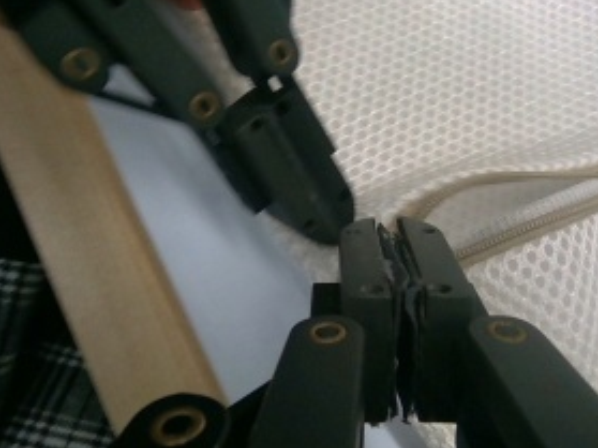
the spot at pixel (228, 382) z distance from camera = 13.3 centimeters
Distance (the spot at pixel (547, 37), the spot at pixel (536, 18)) = 0.8 centimeters
the spot at pixel (569, 174) observed depth = 13.1 centimeters
